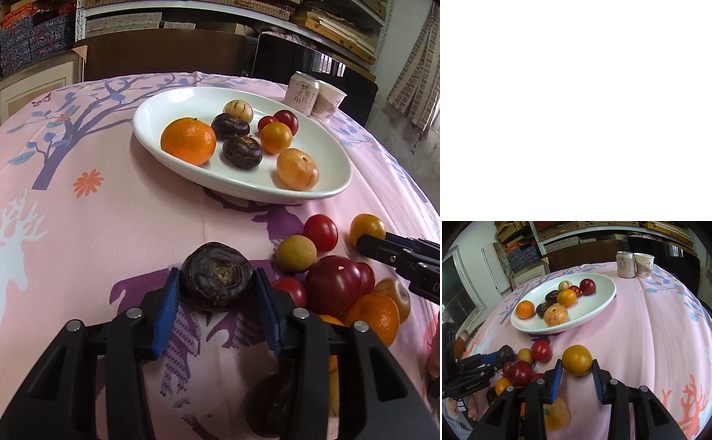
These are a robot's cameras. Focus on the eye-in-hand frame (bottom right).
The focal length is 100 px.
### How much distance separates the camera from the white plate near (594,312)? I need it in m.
0.142 m

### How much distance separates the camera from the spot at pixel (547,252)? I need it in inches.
34.4 in

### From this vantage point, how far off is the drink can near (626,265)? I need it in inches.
9.5 in

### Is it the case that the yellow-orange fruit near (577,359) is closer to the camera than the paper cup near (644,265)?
yes

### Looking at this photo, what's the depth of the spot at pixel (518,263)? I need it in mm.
1024 mm

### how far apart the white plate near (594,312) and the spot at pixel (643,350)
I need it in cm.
8.8 cm

